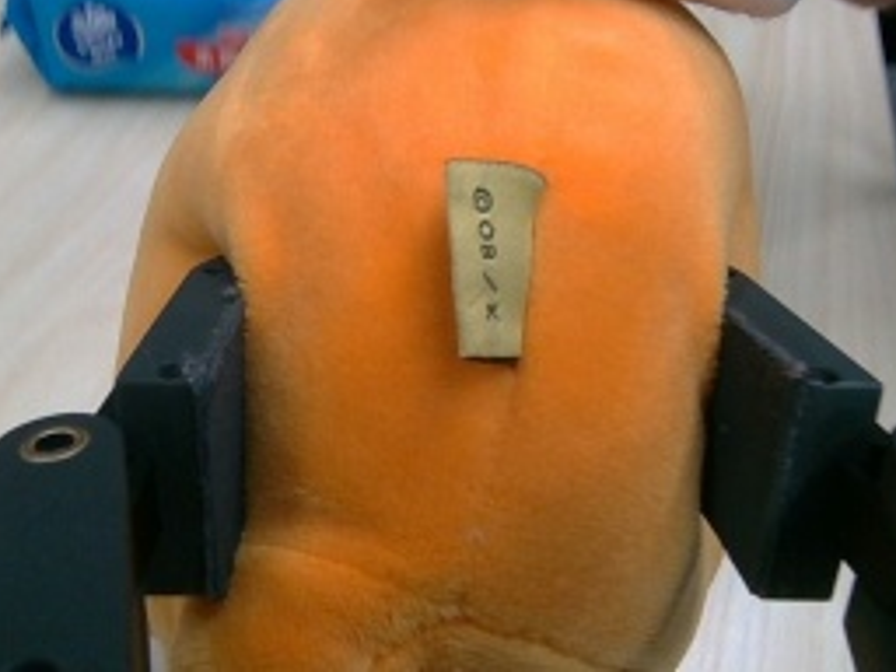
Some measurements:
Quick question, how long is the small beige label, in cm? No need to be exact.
2 cm
